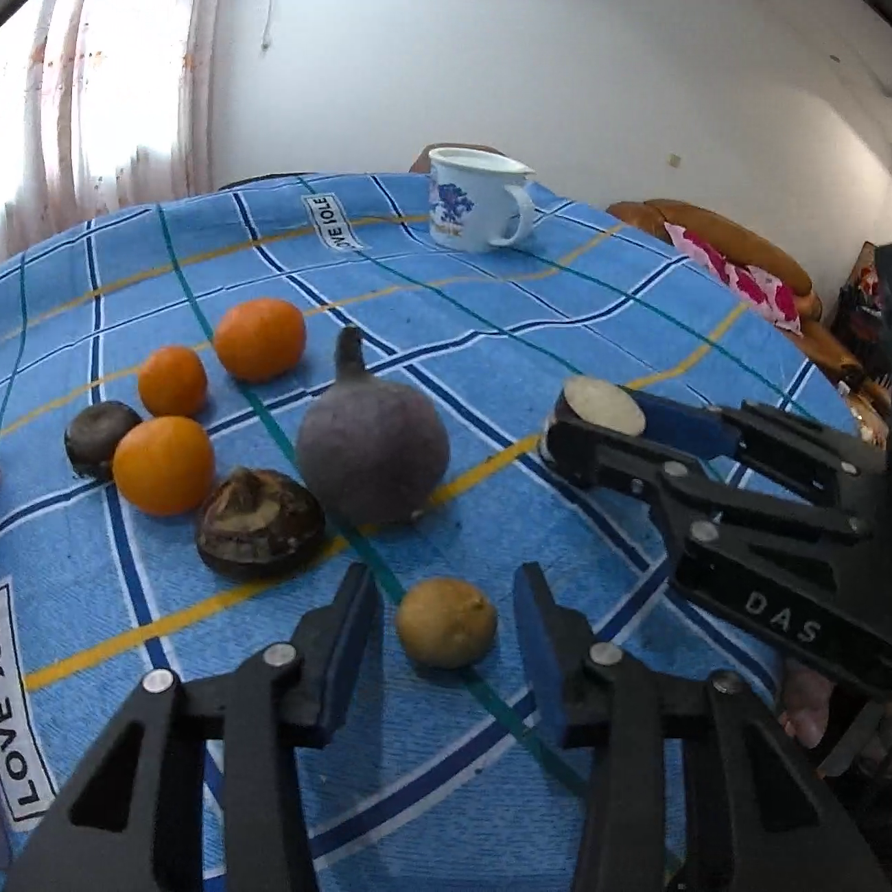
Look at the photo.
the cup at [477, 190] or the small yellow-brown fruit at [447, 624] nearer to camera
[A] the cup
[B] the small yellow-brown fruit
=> B
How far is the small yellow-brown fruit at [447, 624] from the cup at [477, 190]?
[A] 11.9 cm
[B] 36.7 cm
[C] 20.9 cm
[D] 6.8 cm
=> B
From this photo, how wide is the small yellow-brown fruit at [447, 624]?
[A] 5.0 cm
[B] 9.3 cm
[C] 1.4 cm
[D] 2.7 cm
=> D
